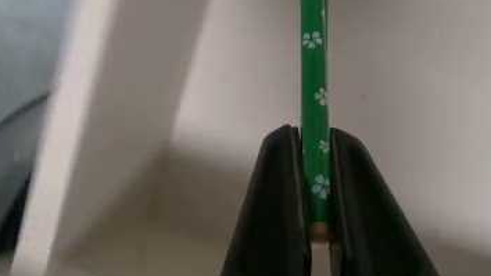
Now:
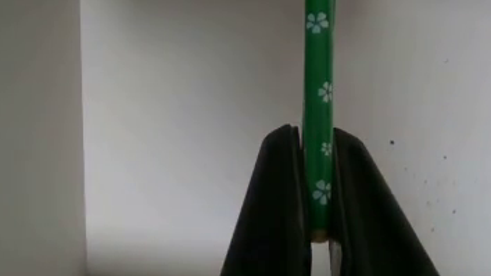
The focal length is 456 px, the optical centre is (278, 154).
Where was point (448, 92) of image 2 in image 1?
[401, 72]
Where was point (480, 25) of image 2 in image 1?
[422, 37]
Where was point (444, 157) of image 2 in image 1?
[396, 112]
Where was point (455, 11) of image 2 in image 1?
[408, 27]
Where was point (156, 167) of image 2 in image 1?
[228, 90]
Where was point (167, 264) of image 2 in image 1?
[218, 155]
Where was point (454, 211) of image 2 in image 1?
[400, 149]
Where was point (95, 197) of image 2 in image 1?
[188, 103]
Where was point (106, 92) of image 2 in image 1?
[212, 42]
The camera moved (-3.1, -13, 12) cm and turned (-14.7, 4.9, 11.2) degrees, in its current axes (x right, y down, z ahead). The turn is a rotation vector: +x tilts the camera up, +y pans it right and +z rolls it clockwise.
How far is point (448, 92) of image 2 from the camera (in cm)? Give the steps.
Match in image 1: (401, 72)
Lens distortion: small
With the camera's turn undone = (401, 72) rotated by (14.7, -4.9, -11.2) degrees = (338, -75)
Disparity in y = -75 - 92 = -167 px
Pixels from centre = -75 - 154 = -229 px
Depth = (focal length · move down - pixels from centre · move ahead) / disparity = (456 · (-13) - (-229) · 12) / (-167) = (-5928 - (-2748)) / (-167) = -3180 / (-167) = 19.0 cm
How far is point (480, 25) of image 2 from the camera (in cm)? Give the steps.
Match in image 1: (422, 37)
Lens distortion: small
With the camera's turn undone = (422, 37) rotated by (14.7, -4.9, -11.2) degrees = (354, -120)
Disparity in y = -120 - 25 = -145 px
Pixels from centre = -120 - 154 = -274 px
Depth = (focal length · move down - pixels from centre · move ahead) / disparity = (456 · (-13) - (-274) · 12) / (-145) = (-5928 - (-3288)) / (-145) = -2640 / (-145) = 18.2 cm
